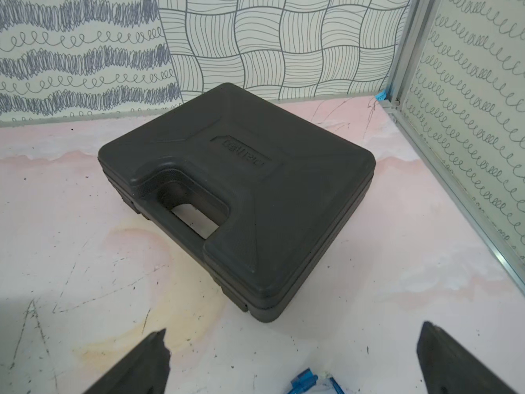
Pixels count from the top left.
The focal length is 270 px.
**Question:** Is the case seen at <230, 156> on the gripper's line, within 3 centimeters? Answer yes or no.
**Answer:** No.

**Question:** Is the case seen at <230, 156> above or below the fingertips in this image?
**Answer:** Above.

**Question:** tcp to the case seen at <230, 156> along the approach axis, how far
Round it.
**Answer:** 19 centimeters.

